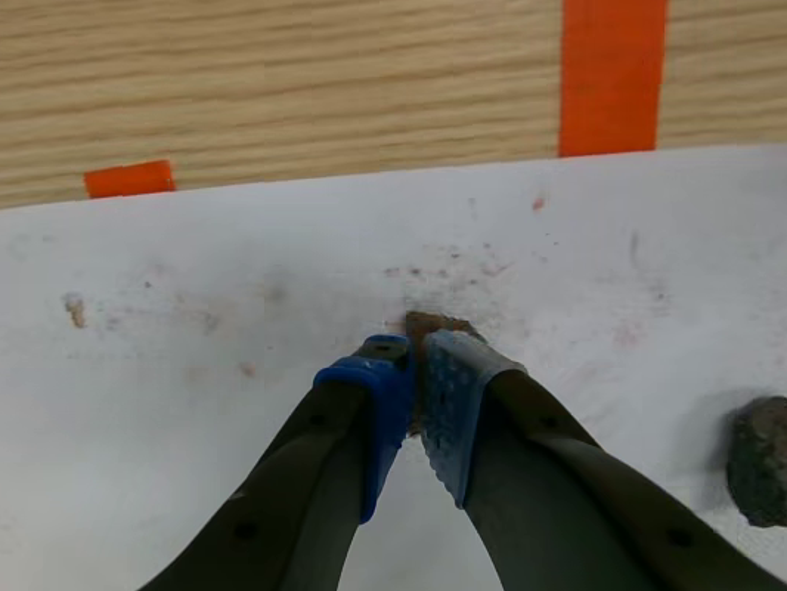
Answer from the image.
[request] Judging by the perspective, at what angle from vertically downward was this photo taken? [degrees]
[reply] 16°
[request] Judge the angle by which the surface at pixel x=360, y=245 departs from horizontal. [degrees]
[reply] 1°
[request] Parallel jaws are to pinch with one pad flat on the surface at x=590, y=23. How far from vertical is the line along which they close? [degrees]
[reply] 1°
